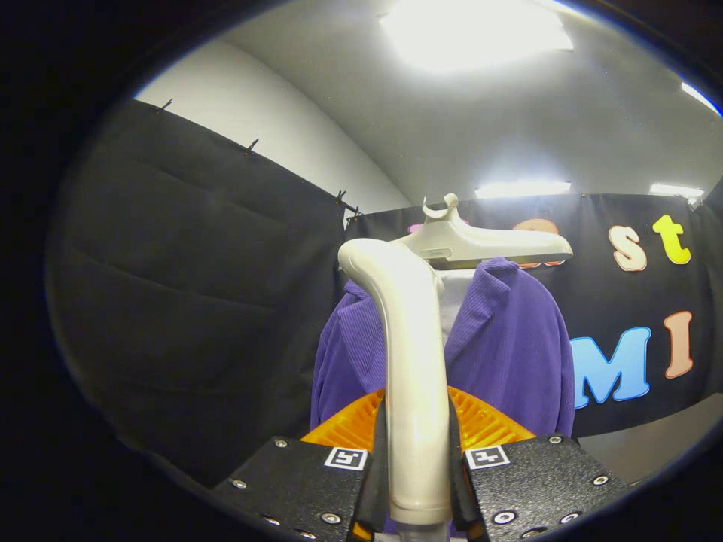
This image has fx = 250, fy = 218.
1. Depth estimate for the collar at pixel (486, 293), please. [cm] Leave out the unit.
25.2
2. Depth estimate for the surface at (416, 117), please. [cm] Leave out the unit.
196.6
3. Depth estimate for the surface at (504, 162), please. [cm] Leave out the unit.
219.6
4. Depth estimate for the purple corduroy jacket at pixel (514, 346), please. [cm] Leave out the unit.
21.6
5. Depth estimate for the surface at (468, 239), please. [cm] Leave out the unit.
33.4
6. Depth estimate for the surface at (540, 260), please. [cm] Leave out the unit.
27.9
